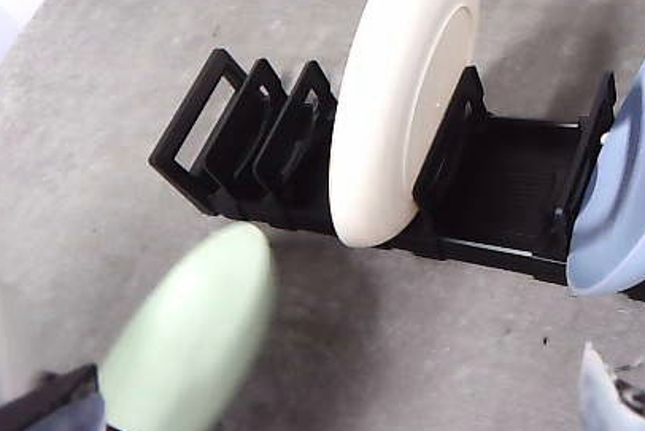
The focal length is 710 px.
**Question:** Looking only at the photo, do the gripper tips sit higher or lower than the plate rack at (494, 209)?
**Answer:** Lower.

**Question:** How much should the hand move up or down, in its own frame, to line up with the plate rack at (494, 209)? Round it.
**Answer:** Down: 8 centimeters.

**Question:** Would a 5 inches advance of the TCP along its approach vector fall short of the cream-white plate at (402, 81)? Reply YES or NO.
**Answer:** YES.

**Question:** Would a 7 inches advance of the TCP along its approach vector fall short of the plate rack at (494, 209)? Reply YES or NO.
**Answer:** YES.

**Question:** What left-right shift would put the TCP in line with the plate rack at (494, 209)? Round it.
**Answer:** Right: 10 centimeters.

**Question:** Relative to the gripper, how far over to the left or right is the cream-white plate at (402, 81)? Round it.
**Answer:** Right: 3 centimeters.

